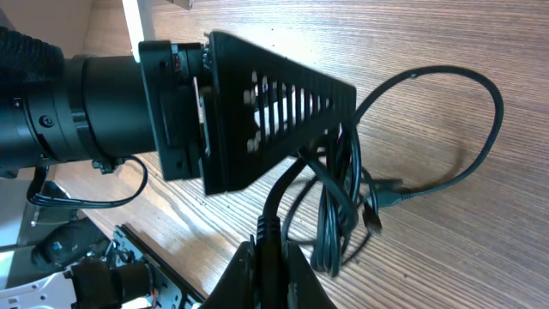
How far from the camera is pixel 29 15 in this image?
0.667 m

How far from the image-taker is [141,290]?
0.472 m

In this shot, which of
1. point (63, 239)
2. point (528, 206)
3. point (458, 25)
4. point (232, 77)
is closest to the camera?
point (232, 77)

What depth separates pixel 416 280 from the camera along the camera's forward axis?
29.9cm

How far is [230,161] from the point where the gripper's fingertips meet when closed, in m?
0.041

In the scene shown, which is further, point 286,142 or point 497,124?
point 497,124

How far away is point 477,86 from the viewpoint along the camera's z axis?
0.281m

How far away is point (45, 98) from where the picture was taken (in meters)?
0.129

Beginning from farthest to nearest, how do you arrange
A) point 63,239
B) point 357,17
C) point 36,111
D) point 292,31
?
point 63,239 → point 292,31 → point 357,17 → point 36,111

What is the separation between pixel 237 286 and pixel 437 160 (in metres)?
0.297

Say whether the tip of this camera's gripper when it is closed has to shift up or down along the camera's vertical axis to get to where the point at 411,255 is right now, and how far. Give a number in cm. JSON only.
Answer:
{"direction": "down", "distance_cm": 7.6}

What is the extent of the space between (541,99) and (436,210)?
139mm

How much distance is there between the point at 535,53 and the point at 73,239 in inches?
95.29

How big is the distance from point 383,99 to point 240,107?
26.5 cm

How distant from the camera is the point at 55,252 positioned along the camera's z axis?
1.851m

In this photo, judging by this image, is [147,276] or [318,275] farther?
[147,276]

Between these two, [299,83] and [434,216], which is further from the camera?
[434,216]

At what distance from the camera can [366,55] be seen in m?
0.344

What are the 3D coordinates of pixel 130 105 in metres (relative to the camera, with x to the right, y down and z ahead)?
(-0.069, -0.024, 0.135)

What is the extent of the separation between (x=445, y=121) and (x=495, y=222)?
109 mm

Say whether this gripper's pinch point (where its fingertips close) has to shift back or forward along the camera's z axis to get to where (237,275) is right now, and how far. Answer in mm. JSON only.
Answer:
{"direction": "back", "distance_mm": 26}

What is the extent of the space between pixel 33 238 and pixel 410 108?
8.626 ft

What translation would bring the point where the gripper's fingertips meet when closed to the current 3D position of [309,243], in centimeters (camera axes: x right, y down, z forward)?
(5.0, 8.4, 27.3)

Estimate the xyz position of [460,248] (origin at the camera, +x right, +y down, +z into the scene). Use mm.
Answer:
(191, 96, 279)

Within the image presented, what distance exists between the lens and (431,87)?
303mm

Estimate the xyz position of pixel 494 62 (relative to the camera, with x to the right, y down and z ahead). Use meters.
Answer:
(0.222, -0.091, 0.275)

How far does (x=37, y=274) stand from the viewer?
2.025 meters
